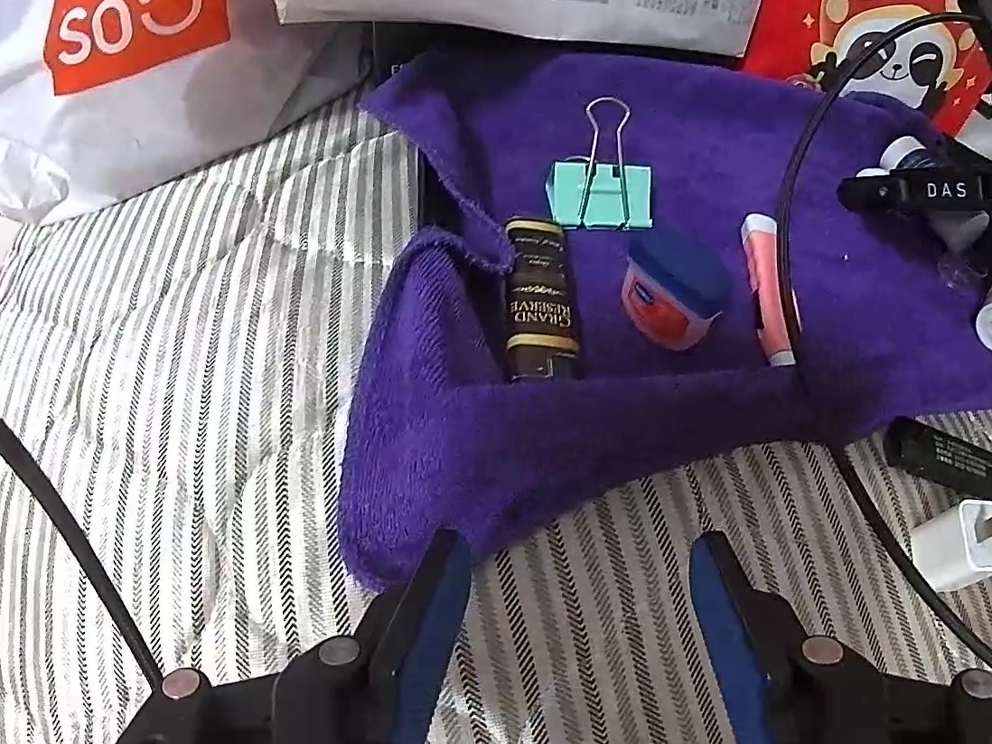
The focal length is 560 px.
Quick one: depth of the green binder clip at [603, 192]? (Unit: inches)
approximately 8 in

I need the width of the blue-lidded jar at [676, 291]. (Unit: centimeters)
approximately 3 cm

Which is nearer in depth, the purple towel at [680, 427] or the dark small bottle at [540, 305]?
the purple towel

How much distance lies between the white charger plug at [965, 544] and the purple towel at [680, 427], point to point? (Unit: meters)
approximately 0.11 m

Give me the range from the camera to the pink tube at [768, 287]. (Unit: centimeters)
approximately 20 cm

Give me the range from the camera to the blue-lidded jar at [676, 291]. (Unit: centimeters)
approximately 17 cm

